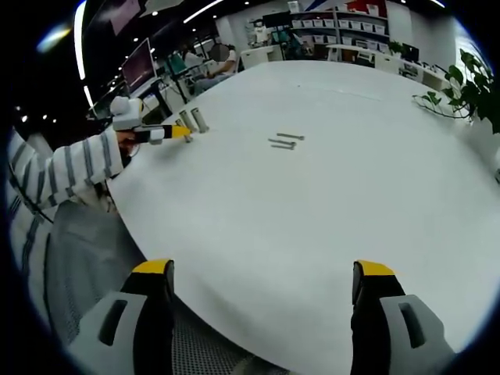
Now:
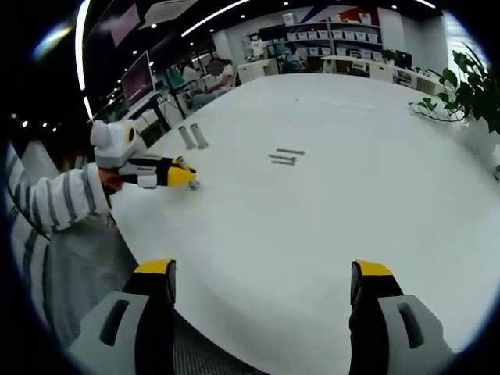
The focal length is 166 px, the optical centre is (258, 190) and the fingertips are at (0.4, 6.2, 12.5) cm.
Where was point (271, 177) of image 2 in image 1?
[271, 162]
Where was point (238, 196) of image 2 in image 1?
[237, 179]
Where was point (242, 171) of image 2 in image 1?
[242, 155]
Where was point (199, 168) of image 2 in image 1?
[200, 151]
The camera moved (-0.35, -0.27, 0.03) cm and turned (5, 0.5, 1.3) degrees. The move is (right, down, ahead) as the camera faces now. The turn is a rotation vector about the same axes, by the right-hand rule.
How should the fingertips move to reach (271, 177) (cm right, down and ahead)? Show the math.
In image 1: (271, 162)
Lens distortion: small
Without the rotation = (271, 162) rotated by (-5, -0.5, -1.3) degrees = (269, 176)
Parallax in x = 269 − 271 = -2 px, too small to triangulate
Estimated depth ≈ 25.5 cm
Right of the camera = (x − centre x) × depth / focal length = (271 − 258) × 25.5 / 166 = 2.0 cm
Down from the camera = (y − centre y) × depth / focal length = (177 − 190) × 25.5 / 166 = -2.0 cm
From the fingertips = (right, down, depth) − fingertips = (2.0, -2.0, 25.5) − (0.4, 6.2, 12.5) = (1.6, -8.2, 13.0) cm
Would closing now pinch that exact spot? no
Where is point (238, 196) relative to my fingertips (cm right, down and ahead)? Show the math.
In image 1: (237, 179)
Lens distortion: small
Without the rotation = (237, 179) rotated by (-5, -0.5, -1.3) degrees = (235, 194)
Parallax in x = 235 − 238 = -3 px, too small to triangulate
Estimated depth ≈ 24.5 cm
Right of the camera = (x − centre x) × depth / focal length = (238 − 258) × 24.5 / 166 = -3.0 cm
Down from the camera = (y − centre y) × depth / focal length = (196 − 190) × 24.5 / 166 = 0.9 cm
From the fingertips = (right, down, depth) − fingertips = (-3.0, 0.9, 24.5) − (0.4, 6.2, 12.5) = (-3.4, -5.3, 12.0) cm
Would closing now pinch that exact spot? no
